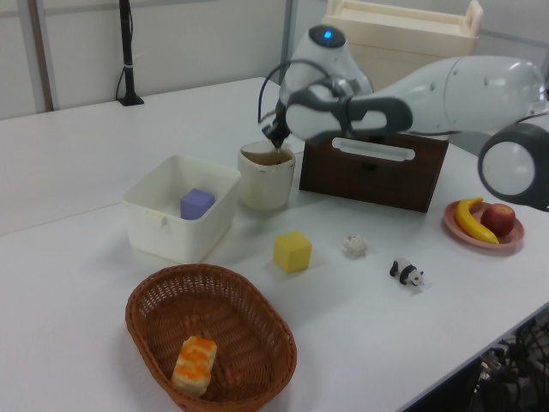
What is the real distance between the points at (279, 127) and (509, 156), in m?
0.58
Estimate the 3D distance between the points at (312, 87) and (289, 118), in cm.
6.9
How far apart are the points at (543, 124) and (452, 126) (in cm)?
14.3
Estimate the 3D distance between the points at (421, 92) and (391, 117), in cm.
5.6
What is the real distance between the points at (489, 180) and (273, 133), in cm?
57.4
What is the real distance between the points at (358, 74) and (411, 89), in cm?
19.0
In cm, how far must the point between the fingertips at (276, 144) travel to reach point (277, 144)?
1.6
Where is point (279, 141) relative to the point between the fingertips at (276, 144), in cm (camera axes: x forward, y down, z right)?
-2.9, -0.5, 0.6
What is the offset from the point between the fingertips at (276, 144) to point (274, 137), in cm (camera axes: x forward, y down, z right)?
-8.3, -0.6, -0.6
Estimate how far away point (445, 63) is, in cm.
77.2
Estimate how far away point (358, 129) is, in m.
0.85
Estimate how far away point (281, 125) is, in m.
1.14
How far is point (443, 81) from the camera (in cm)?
75.1
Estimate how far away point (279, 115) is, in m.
1.11
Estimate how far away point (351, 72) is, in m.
0.94
